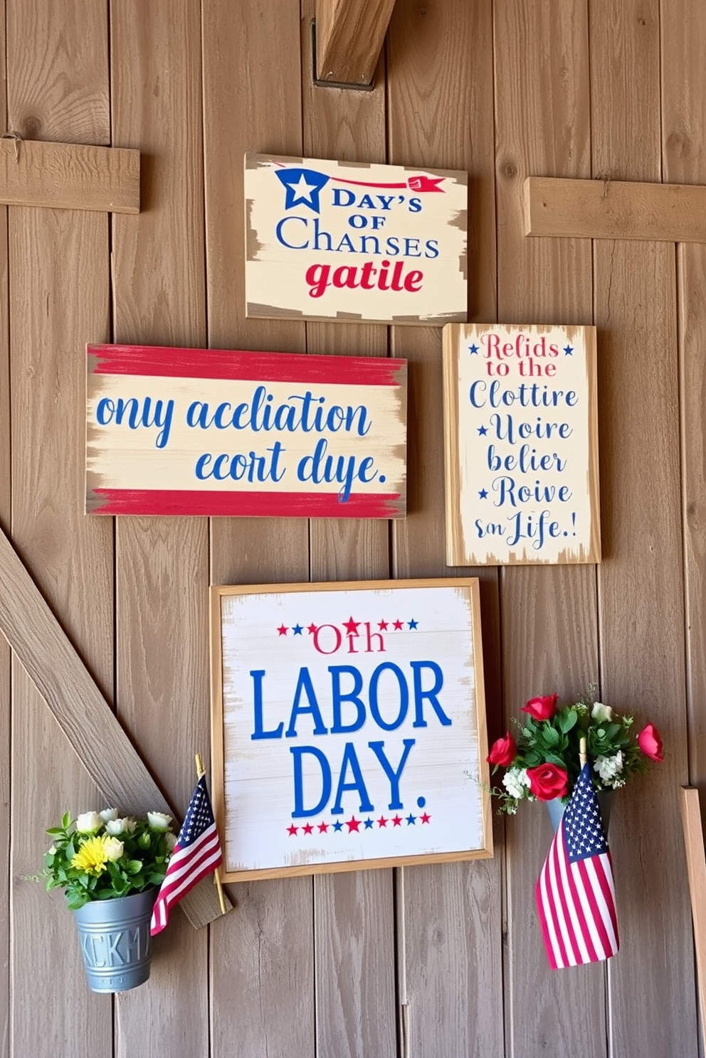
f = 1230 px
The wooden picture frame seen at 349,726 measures 0.4 meters across.
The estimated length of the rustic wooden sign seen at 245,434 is 0.5 meters.
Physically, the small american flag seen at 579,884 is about 0.3 meters in length.
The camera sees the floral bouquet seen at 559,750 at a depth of 1.8 meters.
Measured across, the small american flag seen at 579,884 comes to 0.1 meters.
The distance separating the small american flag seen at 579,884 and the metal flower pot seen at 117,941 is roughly 0.6 meters.
